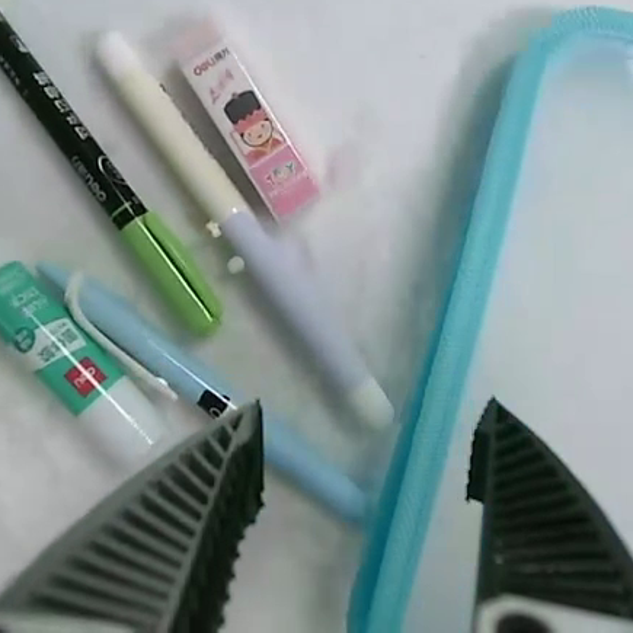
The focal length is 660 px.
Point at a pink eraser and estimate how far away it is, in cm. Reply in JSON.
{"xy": [216, 73], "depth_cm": 16.7}
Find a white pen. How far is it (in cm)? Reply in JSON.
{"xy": [287, 284], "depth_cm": 17.9}
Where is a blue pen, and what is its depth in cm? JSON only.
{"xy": [109, 312], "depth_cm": 18.1}
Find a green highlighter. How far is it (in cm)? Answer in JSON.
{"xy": [157, 248], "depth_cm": 17.5}
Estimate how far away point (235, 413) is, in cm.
12.1
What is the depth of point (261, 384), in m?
0.19
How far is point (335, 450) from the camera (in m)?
0.20
